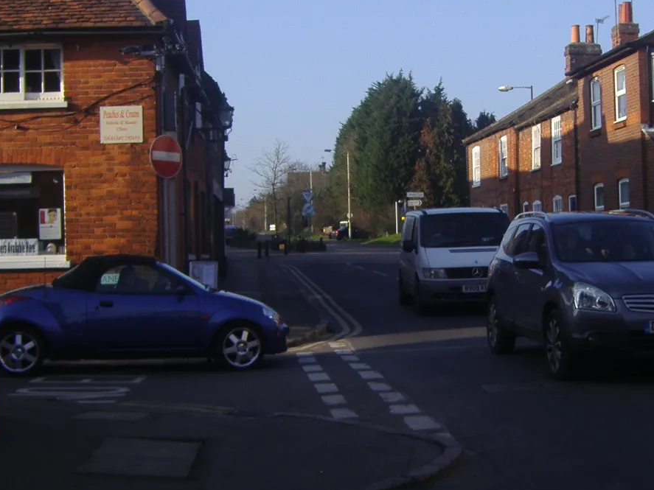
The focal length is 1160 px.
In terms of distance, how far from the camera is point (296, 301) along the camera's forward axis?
2638 cm

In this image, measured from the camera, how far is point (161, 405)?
11417 millimetres

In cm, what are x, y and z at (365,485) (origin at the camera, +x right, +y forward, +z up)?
(25, 750, -156)

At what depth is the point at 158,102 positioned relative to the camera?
21.3 metres

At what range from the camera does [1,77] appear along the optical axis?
70.4 ft

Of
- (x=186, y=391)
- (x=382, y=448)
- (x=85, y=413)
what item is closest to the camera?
(x=382, y=448)

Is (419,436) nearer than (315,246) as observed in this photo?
Yes

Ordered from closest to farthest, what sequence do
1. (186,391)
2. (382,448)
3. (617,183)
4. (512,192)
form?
(382,448) → (186,391) → (617,183) → (512,192)

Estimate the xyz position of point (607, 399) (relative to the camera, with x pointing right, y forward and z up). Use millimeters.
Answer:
(2629, 10744, -1454)

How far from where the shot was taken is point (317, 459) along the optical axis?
8.39 meters

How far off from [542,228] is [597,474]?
627 cm

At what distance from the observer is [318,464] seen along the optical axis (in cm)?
822

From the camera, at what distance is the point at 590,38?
163 feet

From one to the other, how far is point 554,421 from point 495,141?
4799cm

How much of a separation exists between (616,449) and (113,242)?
14.5m

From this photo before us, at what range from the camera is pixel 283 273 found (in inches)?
1625

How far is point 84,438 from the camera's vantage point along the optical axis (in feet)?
29.3

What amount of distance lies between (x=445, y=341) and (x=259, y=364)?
3800 millimetres

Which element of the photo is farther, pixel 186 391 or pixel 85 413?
pixel 186 391

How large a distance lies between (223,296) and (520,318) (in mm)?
3720

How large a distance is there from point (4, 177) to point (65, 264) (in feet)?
6.45

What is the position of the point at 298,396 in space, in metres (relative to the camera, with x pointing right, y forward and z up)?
(-0.29, 12.17, -1.58)

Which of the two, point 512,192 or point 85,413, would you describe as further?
point 512,192
